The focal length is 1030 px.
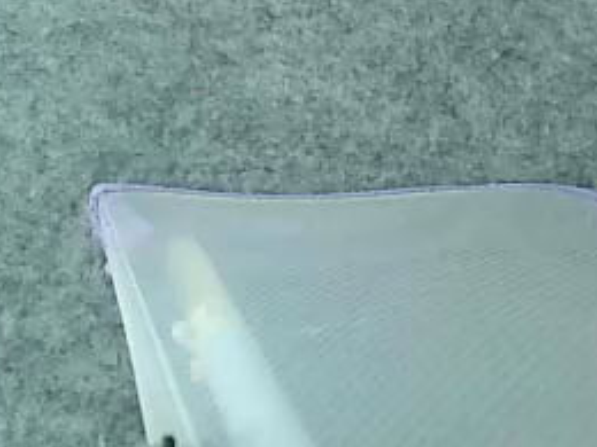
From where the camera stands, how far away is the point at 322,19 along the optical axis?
0.303m

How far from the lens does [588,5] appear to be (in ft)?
1.039

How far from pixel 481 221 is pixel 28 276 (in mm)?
117

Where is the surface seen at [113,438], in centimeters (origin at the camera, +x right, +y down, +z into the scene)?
(-4.7, 5.5, 25.8)

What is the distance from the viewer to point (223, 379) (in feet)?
0.604

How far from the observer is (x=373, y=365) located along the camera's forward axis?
195 mm

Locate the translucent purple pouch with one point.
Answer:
[563, 372]

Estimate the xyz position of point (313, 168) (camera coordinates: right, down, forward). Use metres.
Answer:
(0.004, -0.015, 0.289)

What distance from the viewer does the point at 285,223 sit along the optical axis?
258 mm

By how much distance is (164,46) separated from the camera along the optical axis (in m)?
0.294

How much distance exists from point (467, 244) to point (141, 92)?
0.100 meters

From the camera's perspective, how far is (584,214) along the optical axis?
28.3 centimetres

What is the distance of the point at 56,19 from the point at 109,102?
0.029 meters

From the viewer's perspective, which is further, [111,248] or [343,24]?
[343,24]

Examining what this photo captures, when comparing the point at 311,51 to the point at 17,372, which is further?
the point at 311,51

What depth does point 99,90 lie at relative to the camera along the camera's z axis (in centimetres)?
28.7

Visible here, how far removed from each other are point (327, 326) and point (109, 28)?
12.8cm

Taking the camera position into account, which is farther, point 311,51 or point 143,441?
point 311,51
